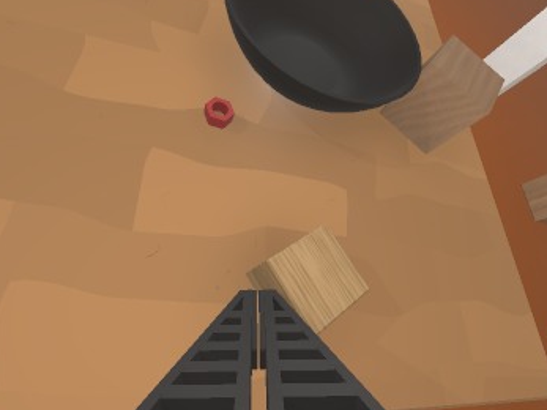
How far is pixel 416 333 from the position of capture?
17.3 cm

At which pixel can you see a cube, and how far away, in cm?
[312,278], 12.3 cm

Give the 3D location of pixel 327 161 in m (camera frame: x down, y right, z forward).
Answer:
(-0.029, 0.036, 0.200)

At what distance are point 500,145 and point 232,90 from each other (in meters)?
2.015

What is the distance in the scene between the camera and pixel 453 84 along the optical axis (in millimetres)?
198

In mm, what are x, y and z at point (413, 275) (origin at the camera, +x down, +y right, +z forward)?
(46, 90, 189)

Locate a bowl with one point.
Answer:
(319, 27)

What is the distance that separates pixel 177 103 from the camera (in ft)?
0.573

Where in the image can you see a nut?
(218, 108)

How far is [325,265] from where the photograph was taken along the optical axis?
0.127 metres

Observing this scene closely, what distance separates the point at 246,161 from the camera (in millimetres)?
177

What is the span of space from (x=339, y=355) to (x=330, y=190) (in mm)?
98

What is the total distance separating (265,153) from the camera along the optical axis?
18.4 cm

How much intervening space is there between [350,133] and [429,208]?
0.081 metres

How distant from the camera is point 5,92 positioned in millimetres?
140

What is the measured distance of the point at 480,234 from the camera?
22.7 cm
